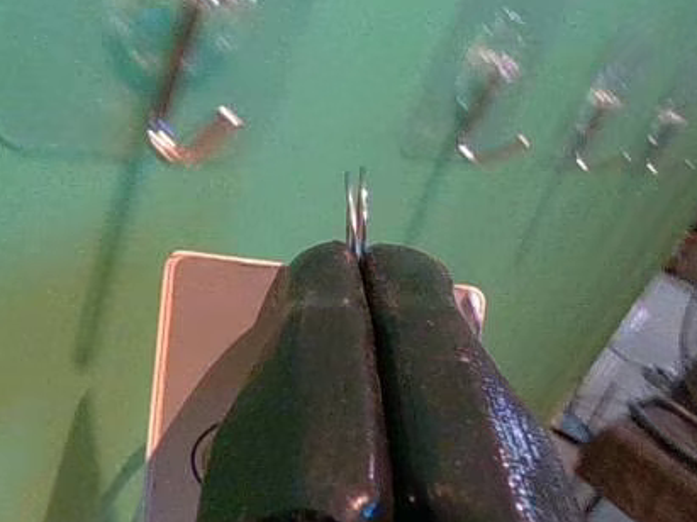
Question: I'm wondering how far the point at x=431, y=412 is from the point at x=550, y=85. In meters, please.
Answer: 0.179 meters

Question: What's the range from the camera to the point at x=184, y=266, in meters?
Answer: 0.108 meters

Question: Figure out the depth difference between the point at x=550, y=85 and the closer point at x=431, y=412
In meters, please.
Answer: 0.155 meters

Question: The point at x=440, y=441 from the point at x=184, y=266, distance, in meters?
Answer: 0.059 meters

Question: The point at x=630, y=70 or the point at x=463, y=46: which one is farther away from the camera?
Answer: the point at x=630, y=70

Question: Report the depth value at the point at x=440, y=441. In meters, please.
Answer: 0.063 meters

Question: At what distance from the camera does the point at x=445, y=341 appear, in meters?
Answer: 0.073 meters

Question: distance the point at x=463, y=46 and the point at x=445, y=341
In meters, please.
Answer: 0.122 meters

